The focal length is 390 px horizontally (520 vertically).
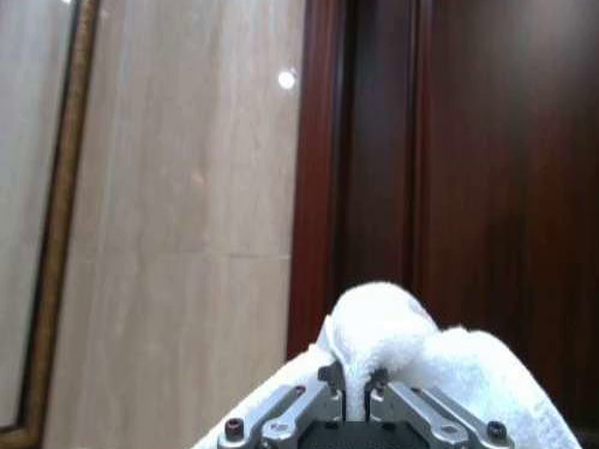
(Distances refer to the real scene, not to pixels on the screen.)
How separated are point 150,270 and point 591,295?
2.604 ft

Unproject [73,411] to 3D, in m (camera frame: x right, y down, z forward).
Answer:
(-0.394, 0.246, 0.709)

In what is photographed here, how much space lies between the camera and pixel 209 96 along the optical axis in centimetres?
78.9

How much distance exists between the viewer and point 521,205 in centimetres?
68.8

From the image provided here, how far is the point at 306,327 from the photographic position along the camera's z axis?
2.096ft

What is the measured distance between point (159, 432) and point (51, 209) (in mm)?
330

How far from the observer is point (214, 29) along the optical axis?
80.2 cm

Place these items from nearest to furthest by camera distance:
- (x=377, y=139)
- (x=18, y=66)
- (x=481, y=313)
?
(x=481, y=313) < (x=377, y=139) < (x=18, y=66)

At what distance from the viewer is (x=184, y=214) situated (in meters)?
0.76

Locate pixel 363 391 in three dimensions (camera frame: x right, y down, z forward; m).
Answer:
(0.030, 0.059, 0.179)

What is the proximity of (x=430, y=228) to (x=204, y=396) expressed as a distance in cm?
46.9

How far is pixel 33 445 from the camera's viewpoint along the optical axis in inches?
24.23

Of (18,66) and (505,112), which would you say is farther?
(18,66)

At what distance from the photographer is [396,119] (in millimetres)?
768

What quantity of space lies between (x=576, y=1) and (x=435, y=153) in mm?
348

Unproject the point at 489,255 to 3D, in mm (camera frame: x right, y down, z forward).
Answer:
(348, 41, 689)

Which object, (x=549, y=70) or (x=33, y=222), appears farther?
(x=33, y=222)

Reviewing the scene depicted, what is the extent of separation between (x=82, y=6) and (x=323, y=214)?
494mm

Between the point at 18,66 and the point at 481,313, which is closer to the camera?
the point at 481,313

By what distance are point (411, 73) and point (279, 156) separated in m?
0.29

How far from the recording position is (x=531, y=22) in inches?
28.92

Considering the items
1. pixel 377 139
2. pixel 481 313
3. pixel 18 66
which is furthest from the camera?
pixel 18 66

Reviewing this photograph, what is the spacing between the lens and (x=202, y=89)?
796mm
